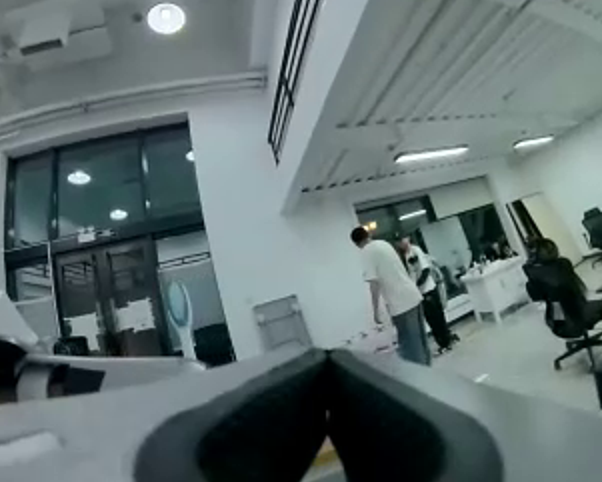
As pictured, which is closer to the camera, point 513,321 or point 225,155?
point 513,321

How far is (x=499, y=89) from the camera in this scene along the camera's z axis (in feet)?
9.54

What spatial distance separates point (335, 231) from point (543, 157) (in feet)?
15.26

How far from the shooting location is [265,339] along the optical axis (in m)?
4.41

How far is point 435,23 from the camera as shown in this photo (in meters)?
1.75

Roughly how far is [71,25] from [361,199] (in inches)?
217.25

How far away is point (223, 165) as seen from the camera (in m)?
4.98

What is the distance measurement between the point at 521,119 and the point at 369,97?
10.314 ft

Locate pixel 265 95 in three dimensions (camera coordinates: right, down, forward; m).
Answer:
(-0.735, -2.796, 5.396)

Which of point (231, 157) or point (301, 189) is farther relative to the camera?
point (231, 157)

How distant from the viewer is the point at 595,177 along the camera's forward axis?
4020 millimetres

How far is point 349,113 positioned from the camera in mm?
2843

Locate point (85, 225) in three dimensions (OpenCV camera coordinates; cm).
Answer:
(-372.0, -19.0, 467.7)

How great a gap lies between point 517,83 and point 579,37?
3.066 ft

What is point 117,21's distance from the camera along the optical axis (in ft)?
12.41

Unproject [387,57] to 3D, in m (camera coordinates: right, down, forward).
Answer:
(0.676, -1.469, 2.077)

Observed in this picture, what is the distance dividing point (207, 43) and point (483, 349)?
6.65m

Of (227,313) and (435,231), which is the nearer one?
(227,313)

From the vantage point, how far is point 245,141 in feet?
16.85

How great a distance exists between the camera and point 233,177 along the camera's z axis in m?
4.96

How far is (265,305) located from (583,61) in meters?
5.56
